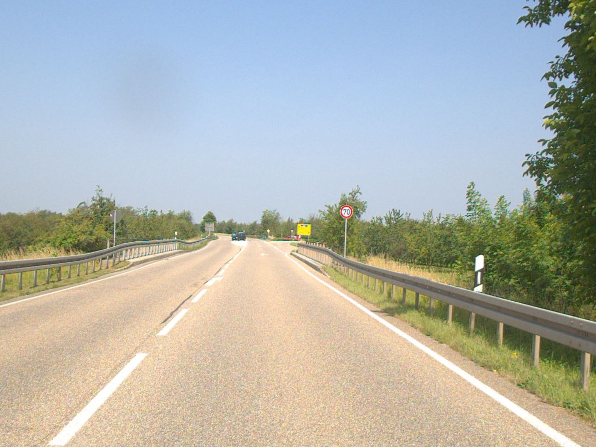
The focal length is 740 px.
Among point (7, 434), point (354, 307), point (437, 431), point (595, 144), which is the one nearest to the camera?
point (7, 434)

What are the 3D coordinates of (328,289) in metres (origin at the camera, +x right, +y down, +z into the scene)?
(0.91, 1.88, 22.11)

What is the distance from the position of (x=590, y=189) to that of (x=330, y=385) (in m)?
6.22

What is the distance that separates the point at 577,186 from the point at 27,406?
30.1 feet

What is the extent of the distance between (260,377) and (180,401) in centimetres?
142

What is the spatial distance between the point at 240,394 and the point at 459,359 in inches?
143

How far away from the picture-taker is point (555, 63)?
14045 millimetres

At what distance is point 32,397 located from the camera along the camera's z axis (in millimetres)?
6785

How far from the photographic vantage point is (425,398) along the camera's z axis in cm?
713

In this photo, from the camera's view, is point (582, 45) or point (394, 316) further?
point (394, 316)

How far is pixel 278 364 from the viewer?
29.0 ft

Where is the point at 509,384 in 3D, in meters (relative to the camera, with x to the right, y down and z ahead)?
(2.26, 1.64, 7.92)

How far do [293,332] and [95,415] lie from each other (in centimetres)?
585

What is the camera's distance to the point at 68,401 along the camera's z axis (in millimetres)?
6655

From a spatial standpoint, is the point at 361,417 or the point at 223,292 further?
the point at 223,292

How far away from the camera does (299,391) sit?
288 inches

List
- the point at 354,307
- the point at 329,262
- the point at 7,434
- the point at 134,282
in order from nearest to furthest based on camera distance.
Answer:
the point at 7,434 < the point at 354,307 < the point at 134,282 < the point at 329,262

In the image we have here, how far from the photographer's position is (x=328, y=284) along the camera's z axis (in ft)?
79.9

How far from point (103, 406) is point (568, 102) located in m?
8.64

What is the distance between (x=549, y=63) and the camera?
46.0 feet

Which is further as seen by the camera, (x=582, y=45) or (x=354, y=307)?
(x=354, y=307)

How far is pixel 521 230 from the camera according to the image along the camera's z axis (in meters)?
20.9

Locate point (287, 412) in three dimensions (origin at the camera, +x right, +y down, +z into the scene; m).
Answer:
(-0.09, 1.59, 6.46)
